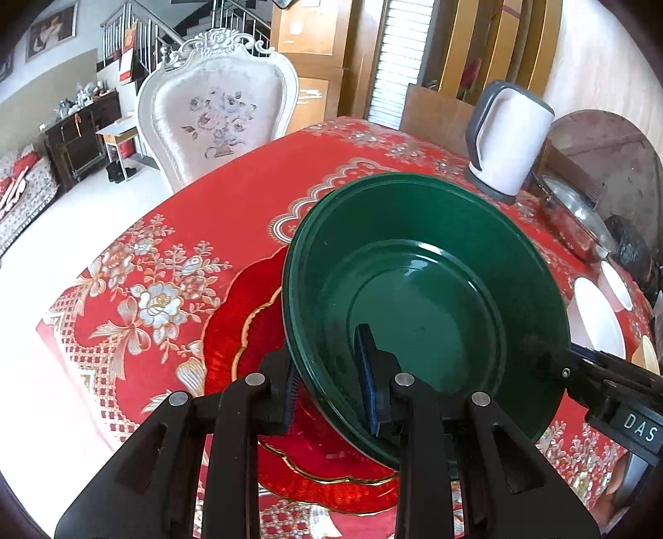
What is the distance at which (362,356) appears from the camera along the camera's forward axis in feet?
0.315

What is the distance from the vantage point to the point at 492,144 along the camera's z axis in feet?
1.231

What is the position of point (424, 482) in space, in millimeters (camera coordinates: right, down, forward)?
(22, 47, 40)

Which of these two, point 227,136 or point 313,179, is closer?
point 313,179

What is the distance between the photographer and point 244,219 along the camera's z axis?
11.33 inches

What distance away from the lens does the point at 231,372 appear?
0.465ft

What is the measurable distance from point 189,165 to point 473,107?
3.300 feet

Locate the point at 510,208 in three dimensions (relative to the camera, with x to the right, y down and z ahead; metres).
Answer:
(0.374, -0.130, 0.418)

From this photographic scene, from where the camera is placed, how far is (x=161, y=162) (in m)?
0.545

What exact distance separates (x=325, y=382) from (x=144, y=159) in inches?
106.41

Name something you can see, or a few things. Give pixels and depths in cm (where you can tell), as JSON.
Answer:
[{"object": "red plate", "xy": [233, 328], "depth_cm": 16.0}, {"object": "green bowl", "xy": [423, 306], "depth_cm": 16.7}, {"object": "white plate", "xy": [596, 319]}, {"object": "worktop", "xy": [248, 198], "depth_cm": 31.6}, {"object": "small white bowl", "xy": [617, 287]}, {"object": "lid", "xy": [580, 215]}]

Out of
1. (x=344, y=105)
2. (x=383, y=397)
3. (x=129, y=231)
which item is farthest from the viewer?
(x=344, y=105)

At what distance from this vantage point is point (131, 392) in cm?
14.1

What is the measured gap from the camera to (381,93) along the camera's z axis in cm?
87.4

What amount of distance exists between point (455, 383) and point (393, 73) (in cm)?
111.3

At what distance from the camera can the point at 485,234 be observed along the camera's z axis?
0.162 meters

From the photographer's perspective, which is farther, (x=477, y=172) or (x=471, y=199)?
(x=477, y=172)

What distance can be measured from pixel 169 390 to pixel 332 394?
5.97 inches
